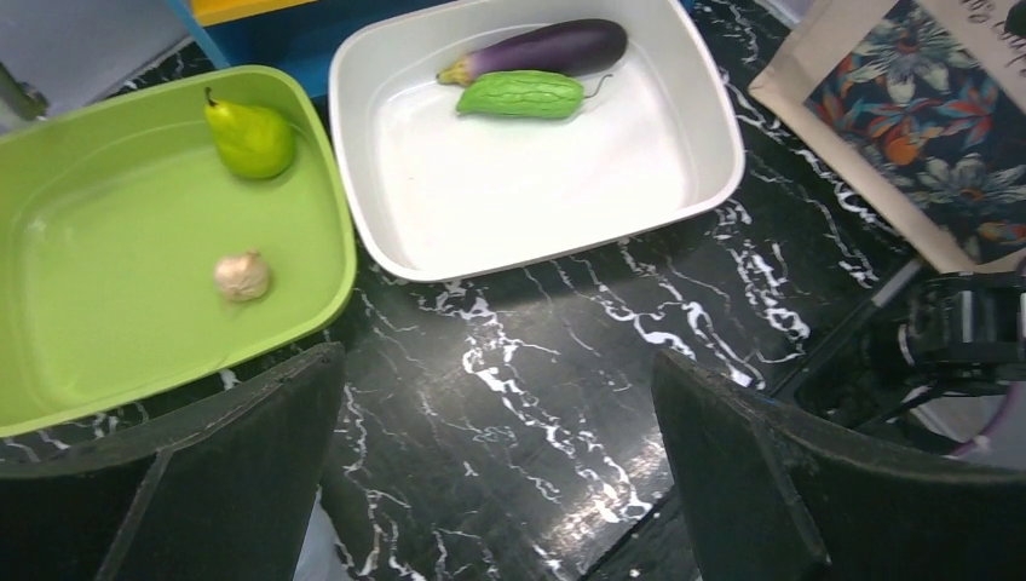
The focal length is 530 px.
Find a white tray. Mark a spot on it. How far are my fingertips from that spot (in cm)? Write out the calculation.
Where the fingertips would meet: pixel (495, 358), depth: about 14.9 cm
White tray: pixel (485, 194), depth: about 54.3 cm
Ahead = object depth - fingertip depth = 54.3 - 14.9 = 39.4 cm
Right of the fingertips: about -1.6 cm
Down from the fingertips: about -12.3 cm
Distance = sqrt(ahead^2 + right^2 + down^2) = sqrt(39.4^2 + (-1.6)^2 + (-12.3)^2) = 41.3 cm
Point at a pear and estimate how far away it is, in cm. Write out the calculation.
Location: (254, 139)
Edges: (232, 172), (255, 105)
Size in pixels = sqrt((255 - 232)^2 + (172 - 105)^2) = 71 px
True size: about 7.0 cm
Distance = focal length * true size / size in pixels = 530 * 7.0 / 71 = 52.3 cm
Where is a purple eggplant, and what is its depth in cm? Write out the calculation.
Location: (578, 47)
Edges: (445, 69), (627, 39)
Size in pixels = sqrt((627 - 445)^2 + (69 - 39)^2) = 184 px
True size: about 19.8 cm
Distance = focal length * true size / size in pixels = 530 * 19.8 / 184 = 57.0 cm
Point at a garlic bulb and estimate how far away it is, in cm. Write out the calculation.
Location: (240, 271)
Edges: (237, 256), (247, 300)
Size in pixels = sqrt((247 - 237)^2 + (300 - 256)^2) = 45 px
True size: about 4.2 cm
Distance = focal length * true size / size in pixels = 530 * 4.2 / 45 = 49.5 cm
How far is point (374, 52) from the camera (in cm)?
52.4
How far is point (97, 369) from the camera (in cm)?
49.2
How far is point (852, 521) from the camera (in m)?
0.065
